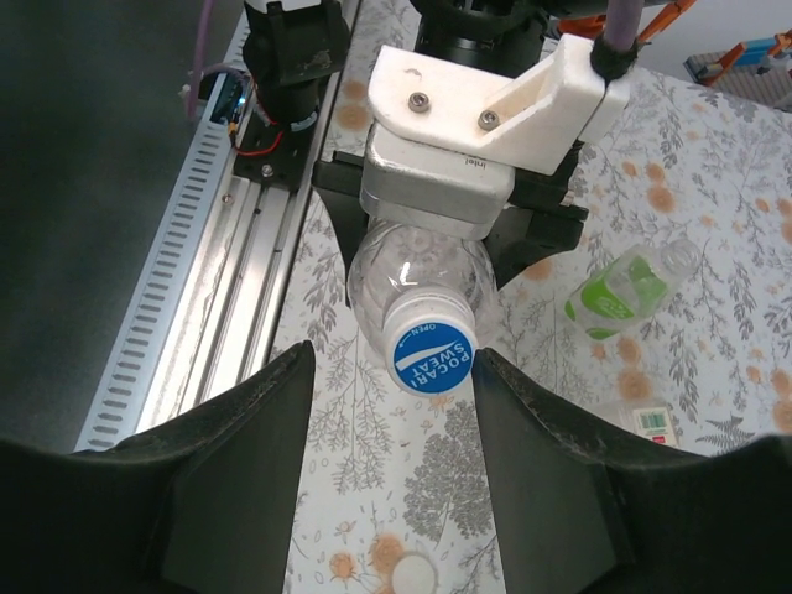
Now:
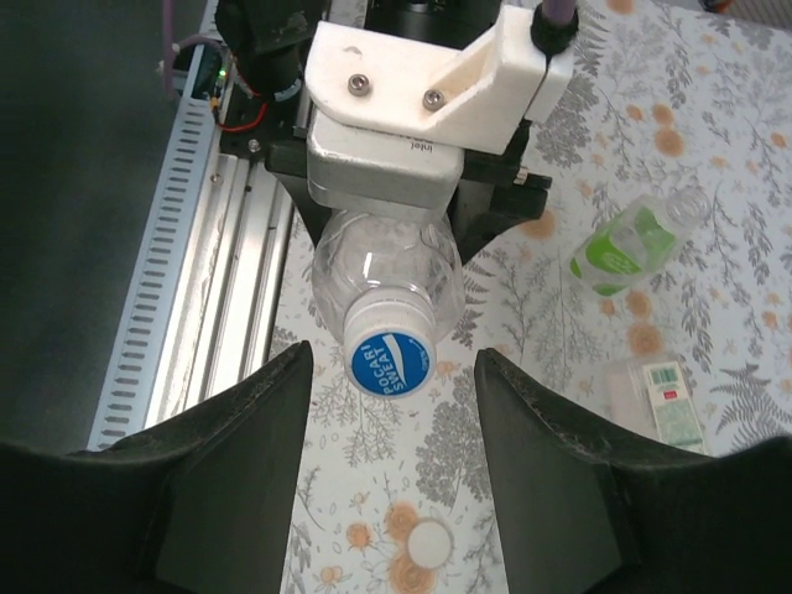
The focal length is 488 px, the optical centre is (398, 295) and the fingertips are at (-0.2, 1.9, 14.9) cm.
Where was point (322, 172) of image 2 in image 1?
[378, 181]
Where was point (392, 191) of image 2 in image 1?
[444, 203]
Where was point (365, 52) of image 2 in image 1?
[425, 74]
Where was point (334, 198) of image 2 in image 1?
[385, 208]
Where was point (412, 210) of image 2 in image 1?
[460, 225]
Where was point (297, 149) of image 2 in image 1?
[342, 167]
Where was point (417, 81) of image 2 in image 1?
[474, 102]
